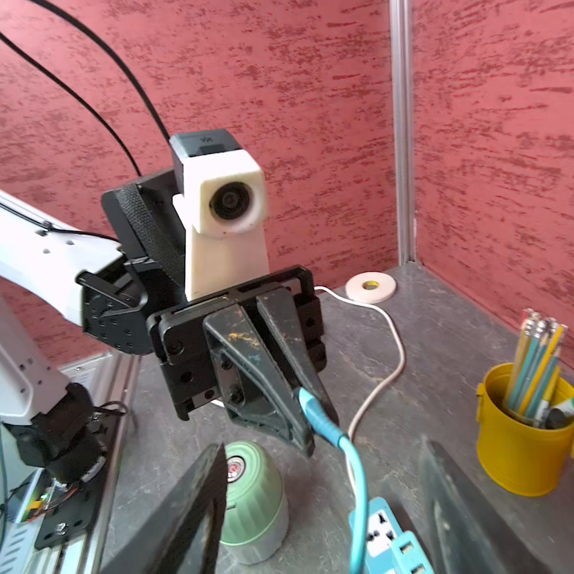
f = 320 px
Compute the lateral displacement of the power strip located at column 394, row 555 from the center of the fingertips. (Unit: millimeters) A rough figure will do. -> 65 mm right
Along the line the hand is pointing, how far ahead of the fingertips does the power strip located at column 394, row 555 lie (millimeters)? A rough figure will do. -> About 100 mm
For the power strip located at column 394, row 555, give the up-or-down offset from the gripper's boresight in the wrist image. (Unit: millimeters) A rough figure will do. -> 259 mm down
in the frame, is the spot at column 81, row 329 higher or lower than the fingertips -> Higher
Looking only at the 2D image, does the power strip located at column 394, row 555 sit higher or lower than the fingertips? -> Lower
